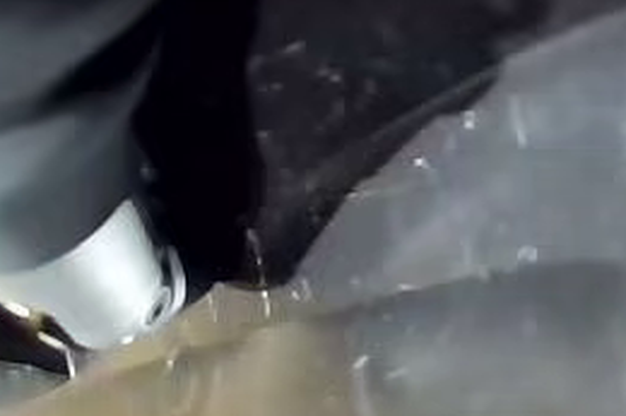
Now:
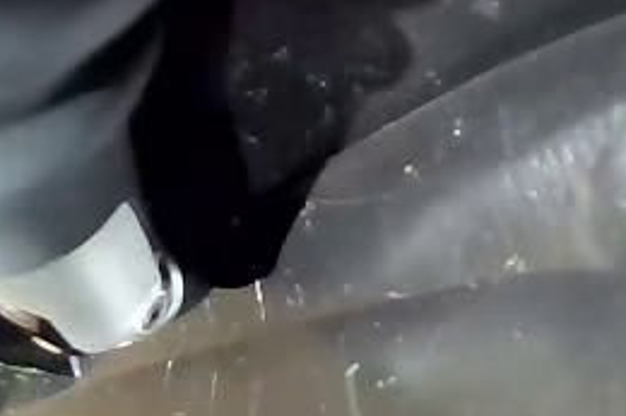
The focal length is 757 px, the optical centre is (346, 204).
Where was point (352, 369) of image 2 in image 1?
moved
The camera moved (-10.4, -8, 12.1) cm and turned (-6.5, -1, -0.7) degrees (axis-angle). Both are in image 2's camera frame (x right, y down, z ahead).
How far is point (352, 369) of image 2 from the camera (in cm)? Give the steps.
Match in image 1: it moved, so can't triangulate
Estimated depth ≈ 9.9 cm
